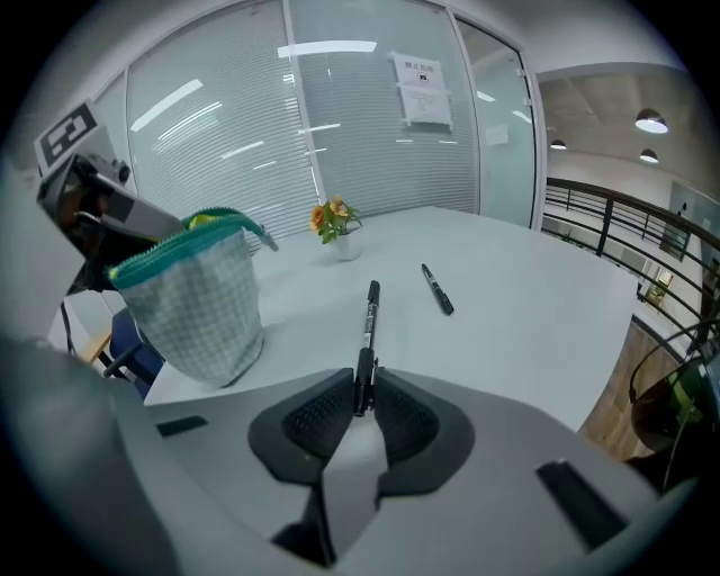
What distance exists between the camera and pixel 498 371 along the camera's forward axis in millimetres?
126

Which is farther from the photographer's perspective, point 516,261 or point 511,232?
point 511,232

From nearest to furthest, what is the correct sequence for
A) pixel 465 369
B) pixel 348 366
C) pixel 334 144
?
pixel 465 369
pixel 348 366
pixel 334 144

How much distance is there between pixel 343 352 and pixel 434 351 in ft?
0.328

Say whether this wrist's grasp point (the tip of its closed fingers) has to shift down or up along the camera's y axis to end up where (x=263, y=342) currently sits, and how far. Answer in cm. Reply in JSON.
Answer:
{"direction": "down", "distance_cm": 2.9}

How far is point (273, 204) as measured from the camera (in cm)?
75.7

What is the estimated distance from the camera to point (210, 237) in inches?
3.99

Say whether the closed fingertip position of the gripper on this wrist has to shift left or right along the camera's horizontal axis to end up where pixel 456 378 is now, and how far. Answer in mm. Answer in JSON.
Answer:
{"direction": "right", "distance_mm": 91}

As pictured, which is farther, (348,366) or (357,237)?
(357,237)

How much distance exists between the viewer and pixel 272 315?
0.903 ft

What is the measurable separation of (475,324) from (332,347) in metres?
0.173

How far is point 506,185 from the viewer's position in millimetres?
1069

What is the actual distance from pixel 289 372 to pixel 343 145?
0.972 meters

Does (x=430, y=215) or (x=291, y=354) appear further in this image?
(x=430, y=215)

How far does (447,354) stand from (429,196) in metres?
1.045

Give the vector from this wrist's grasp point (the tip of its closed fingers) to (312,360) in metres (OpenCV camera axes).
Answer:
(-0.053, 0.033, 0.078)

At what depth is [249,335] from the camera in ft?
0.582

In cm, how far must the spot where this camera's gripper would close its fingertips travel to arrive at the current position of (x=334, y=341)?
10.3

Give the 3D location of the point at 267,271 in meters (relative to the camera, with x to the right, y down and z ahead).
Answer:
(-0.295, -0.045, 0.477)

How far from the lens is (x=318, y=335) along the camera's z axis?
0.217 m

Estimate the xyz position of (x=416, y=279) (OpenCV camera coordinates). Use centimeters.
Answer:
(9.1, -1.2, 28.7)

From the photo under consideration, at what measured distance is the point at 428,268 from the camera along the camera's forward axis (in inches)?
11.90

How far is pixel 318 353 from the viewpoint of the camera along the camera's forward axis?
0.191 metres

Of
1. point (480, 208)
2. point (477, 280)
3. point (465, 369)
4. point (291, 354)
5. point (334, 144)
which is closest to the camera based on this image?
point (465, 369)

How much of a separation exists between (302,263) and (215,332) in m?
0.351

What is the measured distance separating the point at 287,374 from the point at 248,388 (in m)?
0.053

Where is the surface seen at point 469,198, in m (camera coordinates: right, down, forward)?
(0.739, -0.618, 1.010)
